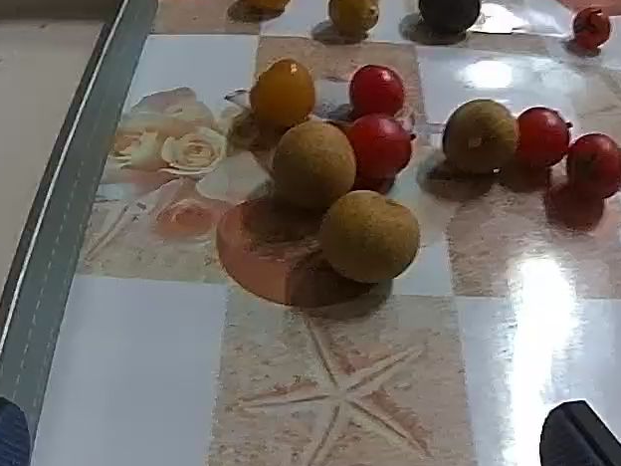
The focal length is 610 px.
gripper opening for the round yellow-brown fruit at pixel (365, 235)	3 cm
